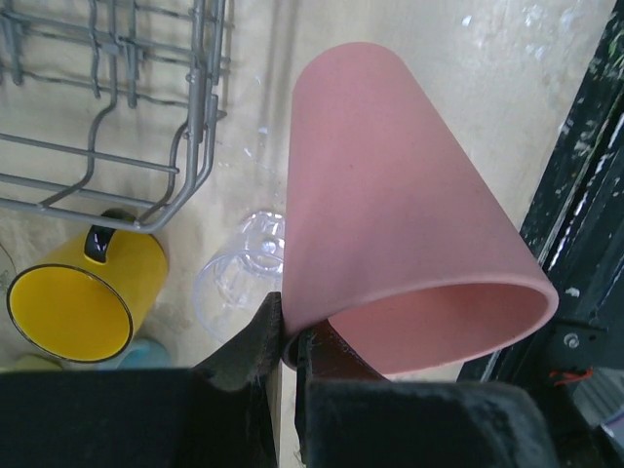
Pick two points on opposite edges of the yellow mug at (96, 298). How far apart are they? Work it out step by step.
Real size ≈ 8.6 cm
Opposite edges: (60, 246), (127, 344)
Apparent size = √((127 − 60)² + (344 − 246)²) = 119 px
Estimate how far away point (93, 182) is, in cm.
31.7
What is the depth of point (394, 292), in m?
0.087
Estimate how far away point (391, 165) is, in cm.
11.3
